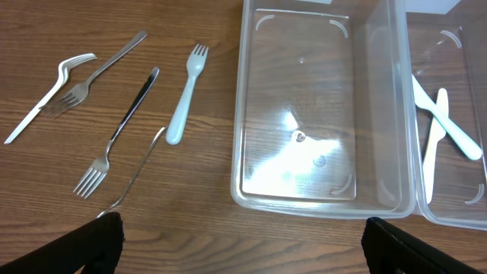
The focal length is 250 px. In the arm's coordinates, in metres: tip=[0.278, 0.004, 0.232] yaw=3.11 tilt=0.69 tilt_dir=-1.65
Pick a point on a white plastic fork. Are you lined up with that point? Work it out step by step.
White plastic fork: pixel (195, 65)
Spot straight below the gripper: (235, 204)
Offset right in the picture ≈ -0.064 m
Offset up in the picture ≈ 0.199 m
Picture right, in the arm's axes = (cos(yaw), sin(yaw)) = (cos(3.11), sin(3.11)) = (-1.000, 0.032)
Picture up, in the arm's axes = (-sin(yaw), cos(yaw)) = (-0.032, -1.000)
Move = offset right × picture right + offset up × picture up = -0.064 × (-1.000, 0.032) + 0.199 × (-0.032, -1.000) = (0.058, -0.201) m
Goal = tip + move = (0.278, 0.004) + (0.058, -0.201) = (0.336, -0.197) m
Distance to move = √(0.058² + (-0.201)²) = 0.209 m
Lined up (within 0.02 m)? 0.209 ≥ 0.02, so no
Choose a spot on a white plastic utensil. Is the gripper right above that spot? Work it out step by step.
White plastic utensil: pixel (470, 148)
Spot straight below the gripper: (235, 204)
Offset right in the picture ≈ 0.328 m
Offset up in the picture ≈ 0.078 m
Picture right, in the arm's axes = (cos(yaw), sin(yaw)) = (cos(3.11), sin(3.11)) = (-1.000, 0.032)
Picture up, in the arm's axes = (-sin(yaw), cos(yaw)) = (-0.032, -1.000)
Move = offset right × picture right + offset up × picture up = 0.328 × (-1.000, 0.032) + 0.078 × (-0.032, -1.000) = (-0.330, -0.068) m
Goal = tip + move = (0.278, 0.004) + (-0.330, -0.068) = (-0.052, -0.064) m
Distance to move = √((-0.330)² + (-0.068)²) = 0.337 m
Lined up (within 0.02 m)? 0.337 ≥ 0.02, so no
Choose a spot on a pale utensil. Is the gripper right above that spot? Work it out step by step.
Pale utensil: pixel (73, 62)
Spot straight below the gripper: (235, 204)
Offset right in the picture ≈ -0.243 m
Offset up in the picture ≈ 0.199 m
Picture right, in the arm's axes = (cos(yaw), sin(yaw)) = (cos(3.11), sin(3.11)) = (-1.000, 0.032)
Picture up, in the arm's axes = (-sin(yaw), cos(yaw)) = (-0.032, -1.000)
Move = offset right × picture right + offset up × picture up = -0.243 × (-1.000, 0.032) + 0.199 × (-0.032, -1.000) = (0.237, -0.207) m
Goal = tip + move = (0.278, 0.004) + (0.237, -0.207) = (0.515, -0.203) m
Distance to move = √(0.237² + (-0.207)²) = 0.315 m
Lined up (within 0.02 m)? 0.315 ≥ 0.02, so no
